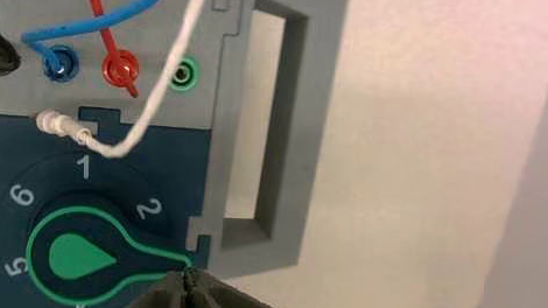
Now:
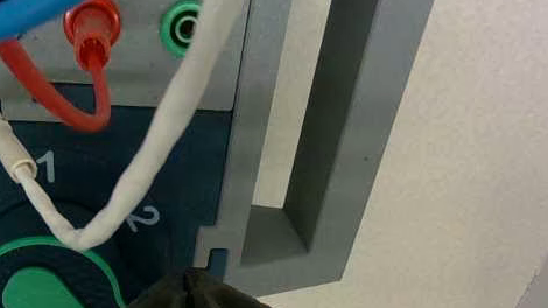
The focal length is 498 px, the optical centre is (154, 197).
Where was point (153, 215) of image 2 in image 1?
[156, 206]
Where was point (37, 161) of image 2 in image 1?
[77, 163]
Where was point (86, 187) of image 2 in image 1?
[110, 184]
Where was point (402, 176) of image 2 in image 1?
[354, 214]
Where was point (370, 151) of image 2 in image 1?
[307, 162]
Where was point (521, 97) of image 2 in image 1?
[438, 151]
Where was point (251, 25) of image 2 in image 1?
[221, 73]
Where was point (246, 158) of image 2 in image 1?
[221, 165]
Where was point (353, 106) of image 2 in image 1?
[292, 130]
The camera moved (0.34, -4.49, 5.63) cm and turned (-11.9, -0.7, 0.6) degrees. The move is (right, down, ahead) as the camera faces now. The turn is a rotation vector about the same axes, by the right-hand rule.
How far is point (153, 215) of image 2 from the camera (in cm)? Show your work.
In image 1: (156, 206)
Lens distortion: small
Corrected for the turn = (156, 206) rotated by (11.9, 0.7, -0.6) degrees = (162, 101)
Parallax in y = 101 - 215 = -114 px
Pixels from centre = 101 - 197 = -96 px
Depth = (focal length × move down - pixels from centre × move ahead) / parallax = (498 × (-4.49) - (-96) × 5.63) / (-114) = (-2236.02 - (-540.48)) / (-114) = -1695.54 / (-114) = 14.9 cm
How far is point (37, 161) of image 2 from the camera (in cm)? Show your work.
In image 1: (77, 163)
Lens distortion: small
Corrected for the turn = (77, 163) rotated by (11.9, 0.7, -0.6) degrees = (80, 57)
Parallax in y = 57 - 161 = -104 px
Pixels from centre = 57 - 197 = -140 px
Depth = (focal length × move down - pixels from centre × move ahead) / parallax = (498 × (-4.49) - (-140) × 5.63) / (-104) = (-2236.02 - (-788.2)) / (-104) = -1447.82 / (-104) = 13.9 cm
